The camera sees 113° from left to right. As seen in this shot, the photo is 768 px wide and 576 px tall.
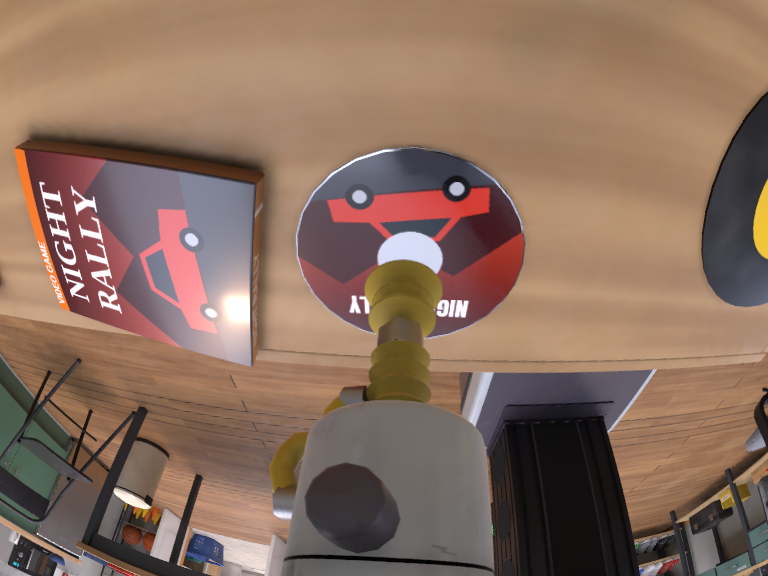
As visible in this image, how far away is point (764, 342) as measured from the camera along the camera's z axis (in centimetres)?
22.4

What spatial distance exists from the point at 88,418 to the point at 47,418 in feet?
2.509

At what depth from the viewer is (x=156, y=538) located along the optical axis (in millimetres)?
2679

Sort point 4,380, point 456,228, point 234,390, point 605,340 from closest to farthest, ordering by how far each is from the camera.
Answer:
point 456,228, point 605,340, point 234,390, point 4,380

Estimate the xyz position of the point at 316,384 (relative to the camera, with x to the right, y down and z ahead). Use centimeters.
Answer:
(-23.5, 33.6, 131.4)

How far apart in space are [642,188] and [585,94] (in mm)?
59

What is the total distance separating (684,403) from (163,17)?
1.977 metres

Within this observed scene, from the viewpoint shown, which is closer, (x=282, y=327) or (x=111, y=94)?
(x=111, y=94)

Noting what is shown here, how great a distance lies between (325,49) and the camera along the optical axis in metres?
0.137

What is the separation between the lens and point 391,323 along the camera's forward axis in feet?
0.348

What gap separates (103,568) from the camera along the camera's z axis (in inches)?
99.67

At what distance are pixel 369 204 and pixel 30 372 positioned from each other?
2619 millimetres

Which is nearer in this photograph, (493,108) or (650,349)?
(493,108)

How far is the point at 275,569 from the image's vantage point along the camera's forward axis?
274.2 centimetres

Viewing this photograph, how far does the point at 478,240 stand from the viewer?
0.189 meters

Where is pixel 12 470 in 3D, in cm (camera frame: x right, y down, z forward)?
(-237.1, 116.5, 147.5)

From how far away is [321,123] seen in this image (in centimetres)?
15.8

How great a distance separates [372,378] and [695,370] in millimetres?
1674

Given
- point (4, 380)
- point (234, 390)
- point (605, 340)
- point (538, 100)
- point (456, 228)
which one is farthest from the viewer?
point (4, 380)

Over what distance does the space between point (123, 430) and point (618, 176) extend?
2532 mm

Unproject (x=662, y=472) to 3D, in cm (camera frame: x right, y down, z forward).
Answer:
(174.7, 115.7, 181.5)

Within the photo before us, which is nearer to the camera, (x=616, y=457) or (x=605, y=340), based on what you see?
(x=605, y=340)

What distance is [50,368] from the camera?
1.534 meters
